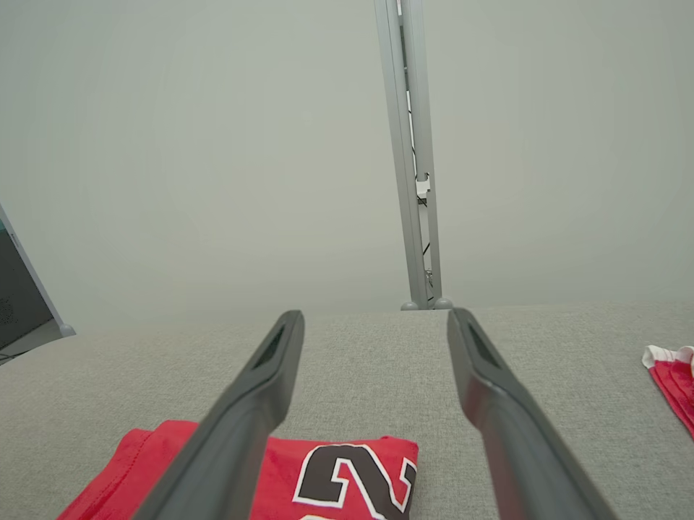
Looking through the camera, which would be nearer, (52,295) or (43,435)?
(43,435)

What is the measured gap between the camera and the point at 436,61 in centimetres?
62.5

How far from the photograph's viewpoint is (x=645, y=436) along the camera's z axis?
0.214 m

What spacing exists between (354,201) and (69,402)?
537mm

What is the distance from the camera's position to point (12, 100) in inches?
32.44

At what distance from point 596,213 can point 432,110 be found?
34.8 cm

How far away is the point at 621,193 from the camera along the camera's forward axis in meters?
0.600

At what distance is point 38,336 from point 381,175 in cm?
159.2

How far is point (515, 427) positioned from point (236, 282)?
2.757 ft

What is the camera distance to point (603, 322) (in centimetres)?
36.1

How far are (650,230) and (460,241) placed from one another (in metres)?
0.334

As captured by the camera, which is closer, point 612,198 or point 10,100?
point 612,198

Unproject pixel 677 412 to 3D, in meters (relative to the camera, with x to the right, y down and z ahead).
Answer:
(0.234, 0.108, 0.225)

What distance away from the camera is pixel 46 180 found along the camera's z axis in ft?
2.878

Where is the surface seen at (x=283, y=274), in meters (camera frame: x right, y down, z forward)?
(-0.144, 0.034, 0.817)

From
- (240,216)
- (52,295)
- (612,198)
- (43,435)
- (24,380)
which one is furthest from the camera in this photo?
(52,295)

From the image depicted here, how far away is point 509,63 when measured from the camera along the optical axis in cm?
59.5

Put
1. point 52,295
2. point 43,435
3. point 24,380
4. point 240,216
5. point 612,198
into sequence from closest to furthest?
point 43,435 → point 24,380 → point 612,198 → point 240,216 → point 52,295

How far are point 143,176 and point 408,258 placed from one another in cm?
60.0

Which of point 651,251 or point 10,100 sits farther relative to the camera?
point 10,100

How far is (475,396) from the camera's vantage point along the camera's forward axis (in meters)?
0.078

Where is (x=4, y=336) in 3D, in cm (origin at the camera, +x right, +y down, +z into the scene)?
(-132.5, 29.8, 140.0)

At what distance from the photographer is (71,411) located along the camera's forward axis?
37.6 centimetres
